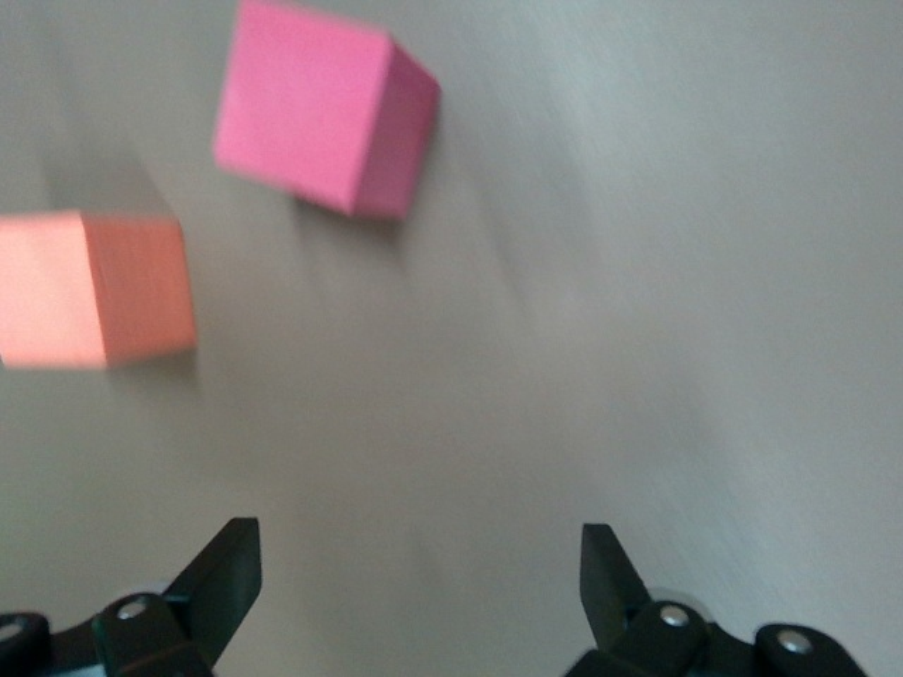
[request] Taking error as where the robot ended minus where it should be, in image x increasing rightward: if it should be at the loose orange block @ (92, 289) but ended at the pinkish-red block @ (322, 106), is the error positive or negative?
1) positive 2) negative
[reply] 1)
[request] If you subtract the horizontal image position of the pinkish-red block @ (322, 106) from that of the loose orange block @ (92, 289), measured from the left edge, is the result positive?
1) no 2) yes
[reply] 1)
